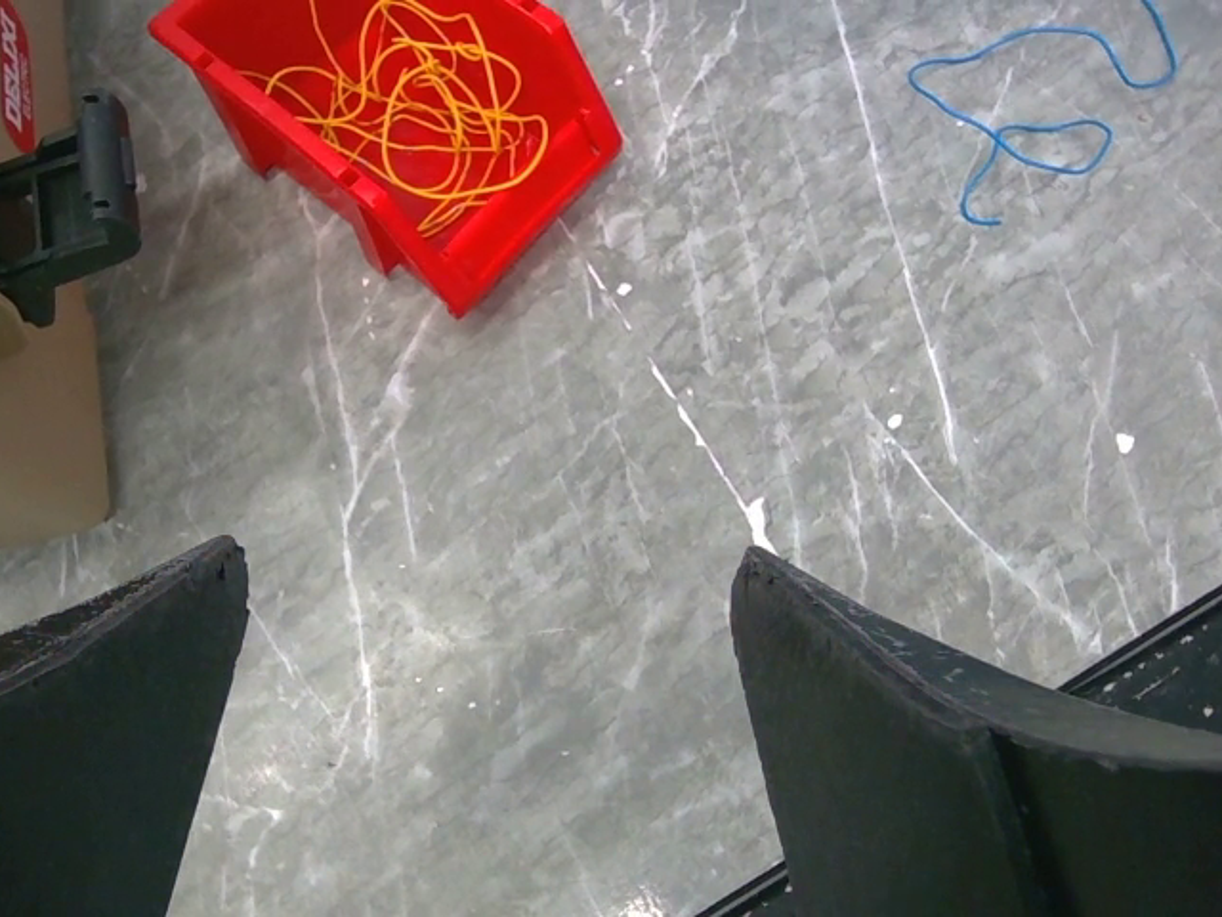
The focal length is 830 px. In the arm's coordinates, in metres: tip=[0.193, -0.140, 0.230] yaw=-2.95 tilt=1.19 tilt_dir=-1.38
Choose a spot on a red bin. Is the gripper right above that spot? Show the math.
Red bin: at (235, 39)
Spot straight below the gripper: (509, 654)
Error right in the picture ≈ -0.132 m
Error up in the picture ≈ 0.277 m
Picture right, in the arm's axes = (cos(yaw), sin(yaw)) = (cos(-2.95), sin(-2.95)) = (-0.982, -0.190)
Picture up, in the arm's axes = (-sin(yaw), cos(yaw)) = (0.190, -0.982)
Move = error right × picture right + error up × picture up = -0.132 × (-0.982, -0.190) + 0.277 × (0.190, -0.982) = (0.182, -0.247) m
New position = tip + move = (0.193, -0.140) + (0.182, -0.247) = (0.375, -0.387) m
Length of the move = √(0.182² + (-0.247)²) = 0.307 m
Lined up (within 0.02 m)? 0.307 ≥ 0.02, so no
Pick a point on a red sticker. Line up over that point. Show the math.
Red sticker: at (4, 81)
Spot straight below the gripper: (509, 654)
Error right in the picture ≈ -0.220 m
Error up in the picture ≈ 0.232 m
Picture right, in the arm's axes = (cos(yaw), sin(yaw)) = (cos(-2.95), sin(-2.95)) = (-0.982, -0.190)
Picture up, in the arm's axes = (-sin(yaw), cos(yaw)) = (0.190, -0.982)
Move = error right × picture right + error up × picture up = -0.220 × (-0.982, -0.190) + 0.232 × (0.190, -0.982) = (0.260, -0.186) m
New position = tip + move = (0.193, -0.140) + (0.260, -0.186) = (0.453, -0.326) m
Length of the move = √(0.260² + (-0.186)²) = 0.320 m
Already lined up (within 0.02 m)? 0.320 ≥ 0.02, so no
